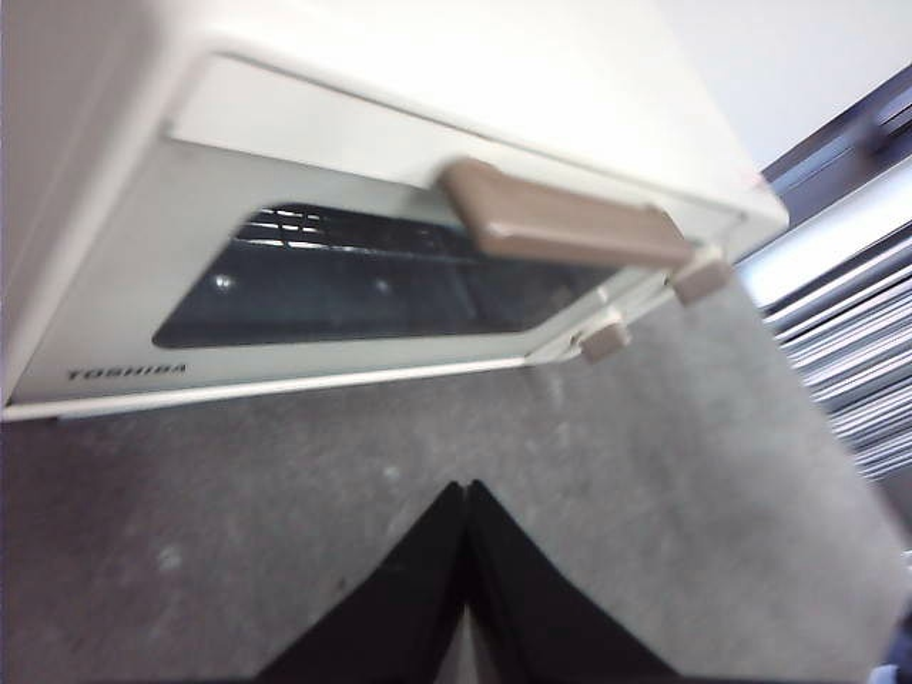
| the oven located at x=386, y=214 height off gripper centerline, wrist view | Up 4 centimetres. |
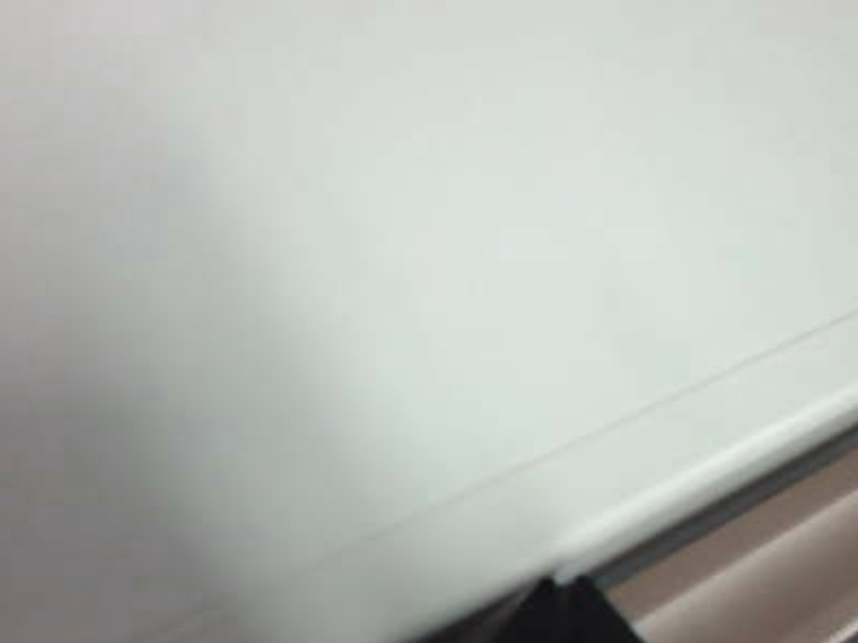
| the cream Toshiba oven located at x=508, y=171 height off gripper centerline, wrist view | Up 5 centimetres. |
